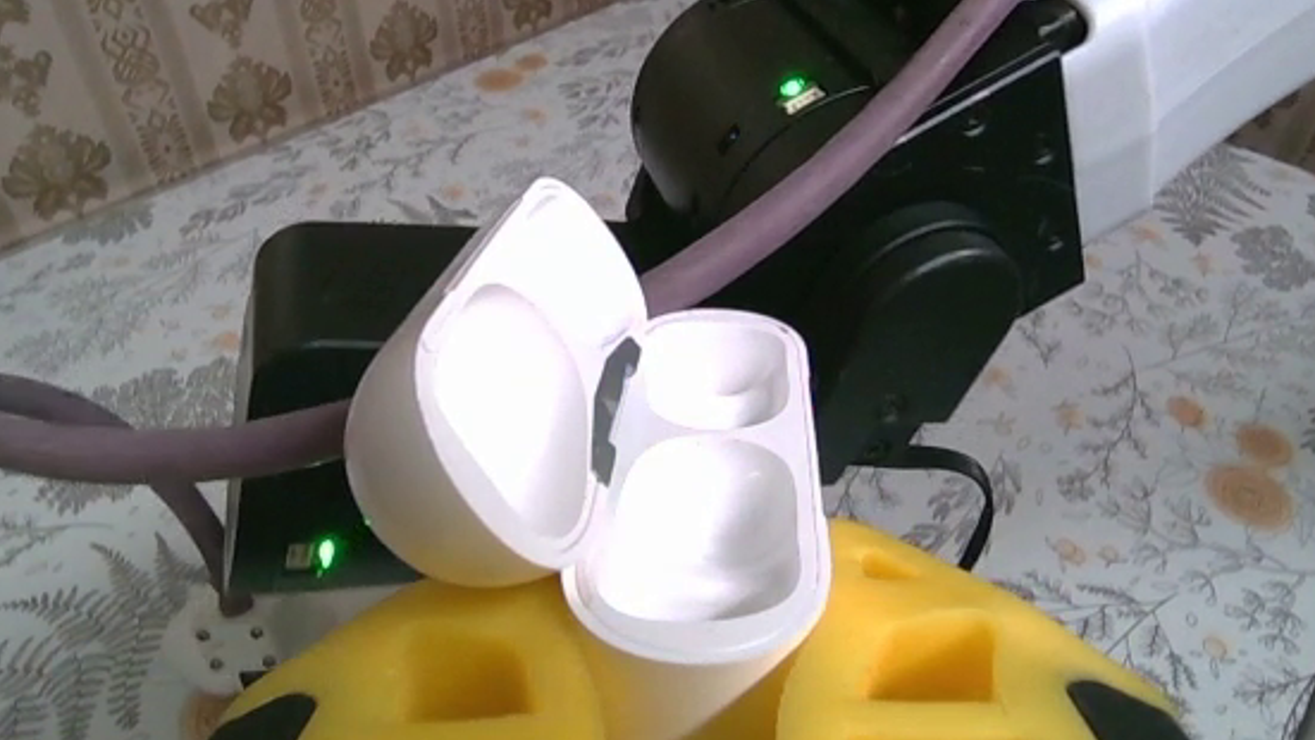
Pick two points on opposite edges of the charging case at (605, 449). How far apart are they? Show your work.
Real span: about 3.8 cm
Edge pixels: (405, 322), (828, 591)
Span in pixels = sqrt((828 - 405)^2 + (591 - 322)^2) = 501 px
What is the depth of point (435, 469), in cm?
6.2
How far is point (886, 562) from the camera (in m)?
0.080
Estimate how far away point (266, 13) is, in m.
0.701
